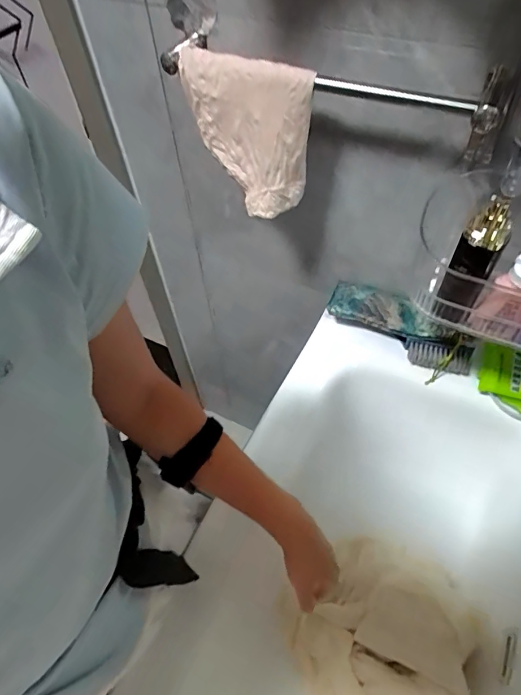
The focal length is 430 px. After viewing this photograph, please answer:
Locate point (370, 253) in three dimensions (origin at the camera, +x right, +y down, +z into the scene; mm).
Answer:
(164, -139, 631)

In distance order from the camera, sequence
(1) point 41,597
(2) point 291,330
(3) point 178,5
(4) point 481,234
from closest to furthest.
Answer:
(1) point 41,597 → (4) point 481,234 → (3) point 178,5 → (2) point 291,330

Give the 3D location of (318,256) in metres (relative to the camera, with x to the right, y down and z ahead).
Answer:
(0.095, -0.150, 0.698)

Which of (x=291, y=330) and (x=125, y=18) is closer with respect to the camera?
(x=125, y=18)

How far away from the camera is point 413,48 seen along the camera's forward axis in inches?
16.90

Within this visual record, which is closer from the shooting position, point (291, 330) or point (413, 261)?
point (413, 261)

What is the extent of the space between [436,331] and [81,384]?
54.1 centimetres

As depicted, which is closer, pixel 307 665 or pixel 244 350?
pixel 307 665

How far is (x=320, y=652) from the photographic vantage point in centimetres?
54.3

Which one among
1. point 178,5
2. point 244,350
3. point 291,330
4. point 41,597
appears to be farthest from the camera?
point 244,350

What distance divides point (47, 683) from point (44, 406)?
24.9cm

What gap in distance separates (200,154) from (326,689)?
29.66 inches

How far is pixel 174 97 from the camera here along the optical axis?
612mm

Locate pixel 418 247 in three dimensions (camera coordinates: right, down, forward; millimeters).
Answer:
(211, -134, 568)

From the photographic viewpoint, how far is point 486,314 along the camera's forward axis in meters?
0.473

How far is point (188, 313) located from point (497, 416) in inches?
25.34

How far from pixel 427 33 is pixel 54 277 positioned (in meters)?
0.428

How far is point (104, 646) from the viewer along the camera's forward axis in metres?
0.348

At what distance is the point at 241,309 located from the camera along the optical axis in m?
0.901

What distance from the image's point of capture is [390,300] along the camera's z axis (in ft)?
2.217

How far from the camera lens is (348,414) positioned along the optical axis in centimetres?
66.6

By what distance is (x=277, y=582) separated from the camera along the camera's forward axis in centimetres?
61.8

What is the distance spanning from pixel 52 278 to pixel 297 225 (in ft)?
1.670
